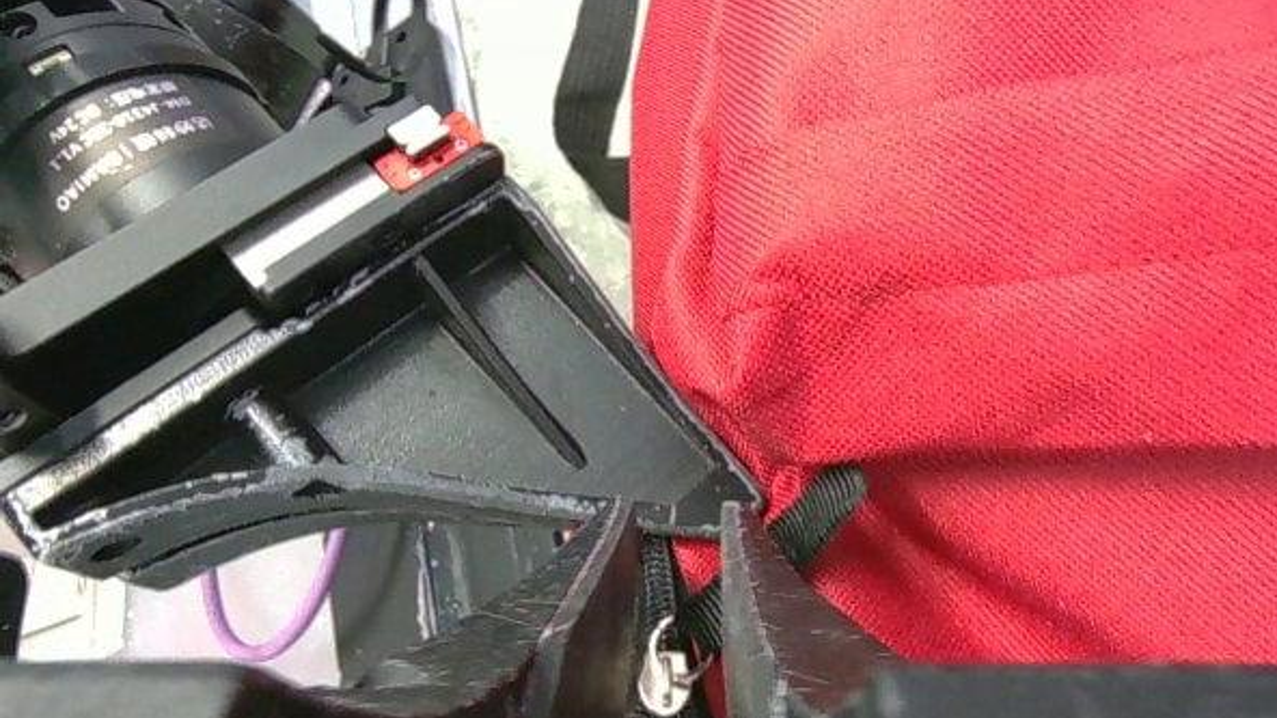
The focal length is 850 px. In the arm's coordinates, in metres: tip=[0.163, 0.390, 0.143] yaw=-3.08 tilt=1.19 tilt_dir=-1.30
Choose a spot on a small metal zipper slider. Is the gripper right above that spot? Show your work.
Small metal zipper slider: at (669, 680)
Going straight down, the gripper lands at: (717, 533)
Gap right in the picture ≈ -0.009 m
Gap up in the picture ≈ -0.028 m
Picture right, in the arm's axes = (cos(yaw), sin(yaw)) = (cos(-3.08), sin(-3.08)) = (-0.998, -0.062)
Picture up, in the arm's axes = (-sin(yaw), cos(yaw)) = (0.062, -0.998)
Move = gap right × picture right + gap up × picture up = -0.009 × (-0.998, -0.062) + (-0.028) × (0.062, -0.998) = (0.007, 0.029) m
New position = tip + move = (0.163, 0.390) + (0.007, 0.029) = (0.170, 0.419) m
Distance to move = √(0.007² + 0.029²) = 0.030 m
Lined up (within 0.02 m)? 0.030 ≥ 0.02, so no
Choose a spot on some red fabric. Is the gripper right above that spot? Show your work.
Red fabric: at (1008, 186)
Going straight down, the gripper lands at: (717, 533)
Gap right in the picture ≈ 0.063 m
Gap up in the picture ≈ 0.040 m
Picture right, in the arm's axes = (cos(yaw), sin(yaw)) = (cos(-3.08), sin(-3.08)) = (-0.998, -0.062)
Picture up, in the arm's axes = (-sin(yaw), cos(yaw)) = (0.062, -0.998)
Move = gap right × picture right + gap up × picture up = 0.063 × (-0.998, -0.062) + 0.040 × (0.062, -0.998) = (-0.060, -0.044) m
New position = tip + move = (0.163, 0.390) + (-0.060, -0.044) = (0.103, 0.346) m
Distance to move = √((-0.060)² + (-0.044)²) = 0.074 m
Lined up (within 0.02 m)? 0.074 ≥ 0.02, so no
